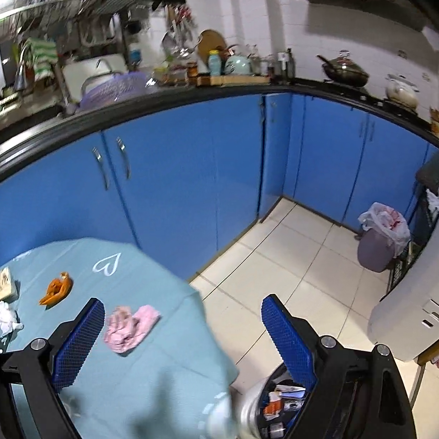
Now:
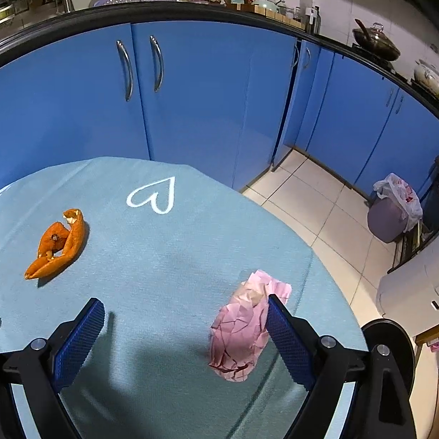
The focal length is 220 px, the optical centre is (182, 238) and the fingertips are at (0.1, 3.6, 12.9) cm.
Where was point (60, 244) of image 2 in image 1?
[58, 289]
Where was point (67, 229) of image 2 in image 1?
[61, 282]
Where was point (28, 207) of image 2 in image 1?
[41, 267]
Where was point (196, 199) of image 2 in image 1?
[128, 266]
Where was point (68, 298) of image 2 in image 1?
[61, 316]
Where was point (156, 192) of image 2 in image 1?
[109, 263]
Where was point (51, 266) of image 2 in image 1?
[53, 299]
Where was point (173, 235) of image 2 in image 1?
[111, 287]
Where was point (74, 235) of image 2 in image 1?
[65, 285]
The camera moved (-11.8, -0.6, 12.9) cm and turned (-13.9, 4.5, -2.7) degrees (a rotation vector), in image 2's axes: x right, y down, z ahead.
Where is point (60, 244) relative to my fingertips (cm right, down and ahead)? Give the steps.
Same point in image 1: (58, 289)
Lens distortion: too large to triangulate
Depth by eye ≈ 15.4 cm
Right of the camera ≈ -9.6 cm
Down from the camera ≈ 0.5 cm
Offset = (right, down, depth) - fingertips = (-9.6, 0.5, 15.4) - (0.1, 3.6, 12.9) = (-9.7, -3.1, 2.5) cm
Would the fingertips close on that exact spot? no
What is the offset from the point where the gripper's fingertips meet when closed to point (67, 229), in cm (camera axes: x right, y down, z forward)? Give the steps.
Same point in image 1: (61, 282)
Lens distortion: too large to triangulate
Depth by eye ≈ 15.6 cm
Right of the camera ≈ -9.1 cm
Down from the camera ≈ -0.7 cm
Offset = (right, down, depth) - fingertips = (-9.1, -0.7, 15.6) - (0.1, 3.6, 12.9) = (-9.2, -4.3, 2.7) cm
Would the fingertips close on that exact spot? no
